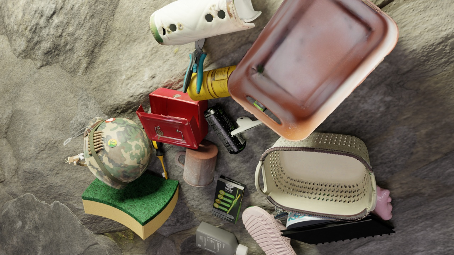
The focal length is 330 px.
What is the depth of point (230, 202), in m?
0.972
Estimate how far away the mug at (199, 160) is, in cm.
91.5
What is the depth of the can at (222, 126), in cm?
84.3
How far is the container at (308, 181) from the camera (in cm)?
74.1
